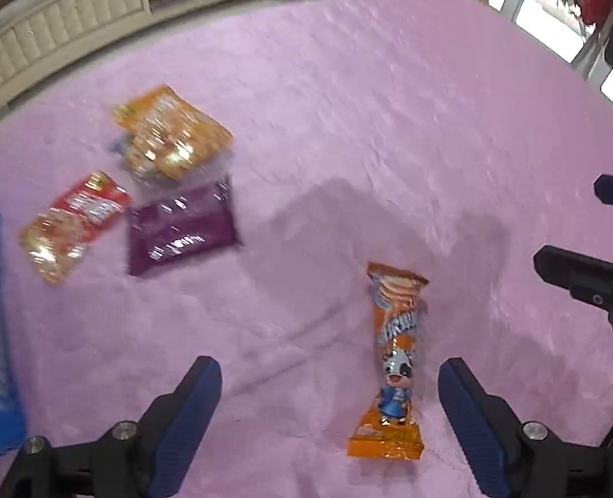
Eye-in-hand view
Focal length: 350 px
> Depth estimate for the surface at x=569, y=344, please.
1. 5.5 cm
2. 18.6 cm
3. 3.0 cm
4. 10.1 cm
2
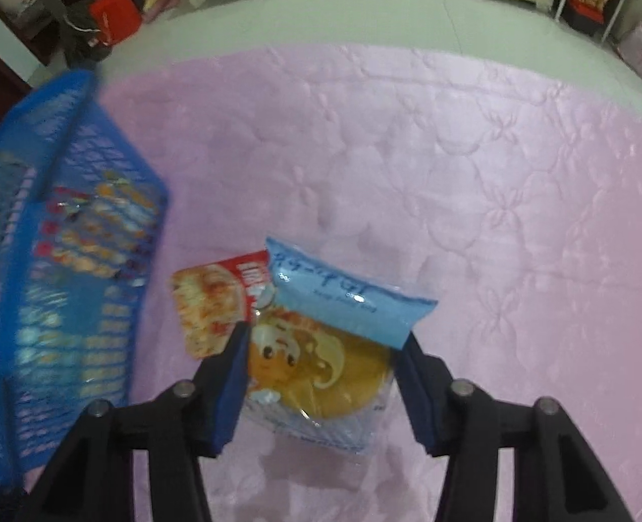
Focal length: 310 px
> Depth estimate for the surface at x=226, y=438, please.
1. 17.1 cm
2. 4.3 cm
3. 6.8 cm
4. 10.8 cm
3
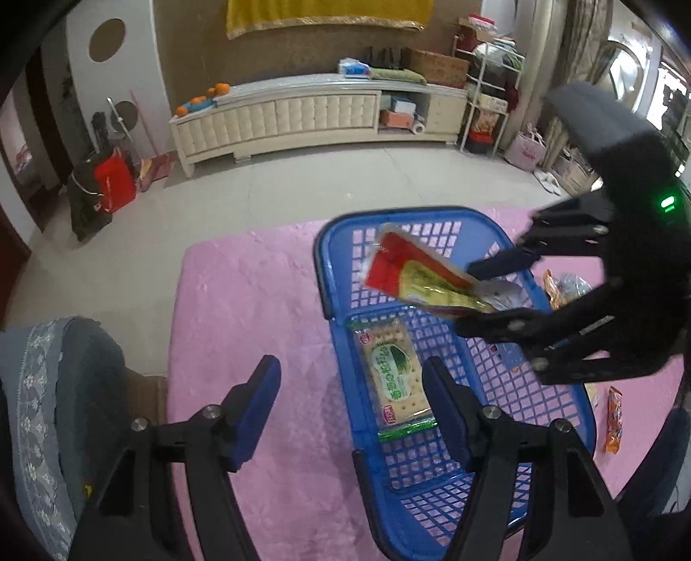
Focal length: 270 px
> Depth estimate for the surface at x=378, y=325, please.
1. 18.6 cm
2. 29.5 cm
2
